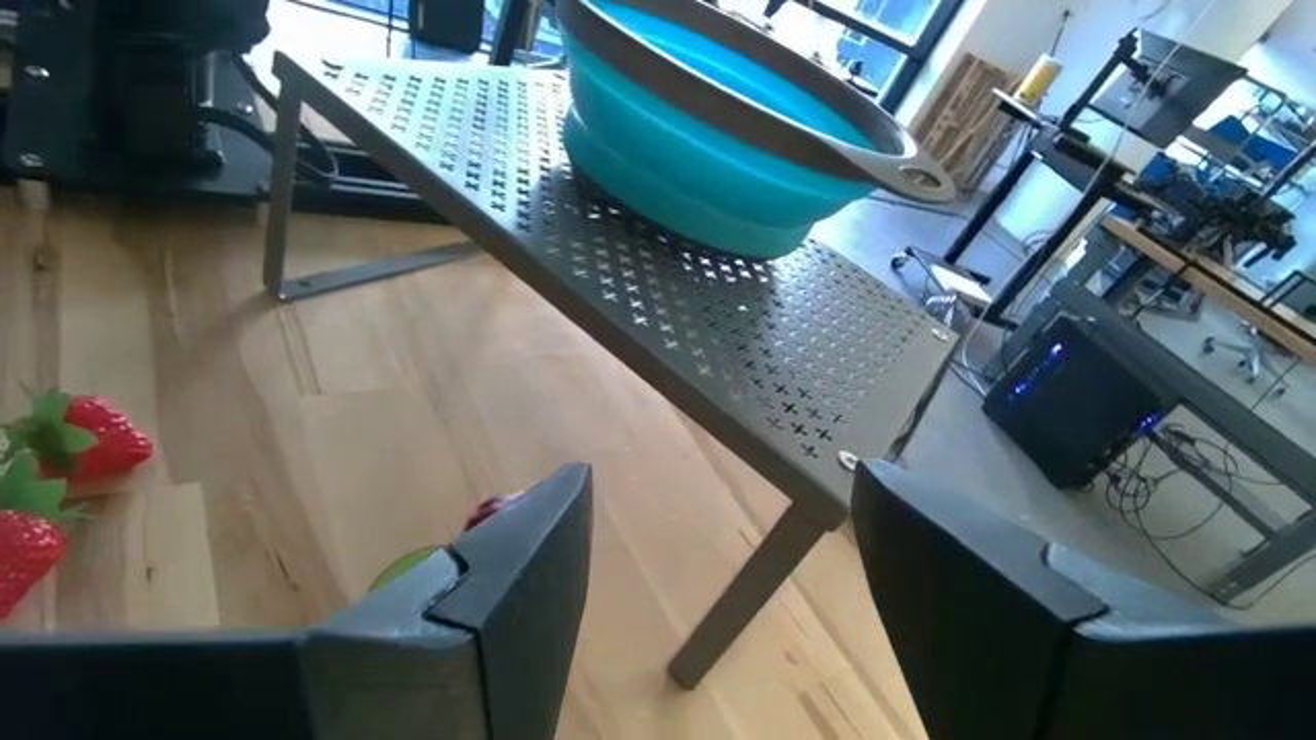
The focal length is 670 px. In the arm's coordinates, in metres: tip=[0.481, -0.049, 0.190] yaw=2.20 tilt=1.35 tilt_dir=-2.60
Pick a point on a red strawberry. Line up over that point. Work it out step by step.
Red strawberry: at (33, 543)
Spot straight below the gripper: below the image
Offset right in the image ≈ -0.174 m
Offset up in the image ≈ 0.066 m
Image right, in the arm's axes = (cos(yaw), sin(yaw)) = (cos(2.20), sin(2.20)) = (-0.589, 0.808)
Image up, in the arm's axes = (-sin(yaw), cos(yaw)) = (-0.808, -0.589)
Move = offset right * image right + offset up * image up = -0.174 * (-0.589, 0.808) + 0.066 * (-0.808, -0.589) = (0.049, -0.179) m
Target = tip + move = (0.481, -0.049) + (0.049, -0.179) = (0.530, -0.228) m
Length of the move = sqrt(0.049^2 + (-0.179)^2) = 0.186 m
Lined up to begin with (within 0.02 m)? 0.186 >= 0.02, so no
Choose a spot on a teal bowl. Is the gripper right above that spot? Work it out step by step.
Teal bowl: at (720, 132)
Spot straight below the gripper: below the image
Offset right in the image ≈ 0.005 m
Offset up in the image ≈ 0.184 m
Image right, in the arm's axes = (cos(yaw), sin(yaw)) = (cos(2.20), sin(2.20)) = (-0.589, 0.808)
Image up, in the arm's axes = (-sin(yaw), cos(yaw)) = (-0.808, -0.589)
Move = offset right * image right + offset up * image up = 0.005 * (-0.589, 0.808) + 0.184 * (-0.808, -0.589) = (-0.152, -0.104) m
Target = tip + move = (0.481, -0.049) + (-0.152, -0.104) = (0.329, -0.153) m
Length of the move = sqrt((-0.152)^2 + (-0.104)^2) = 0.184 m
Lined up (within 0.02 m)? 0.184 >= 0.02, so no
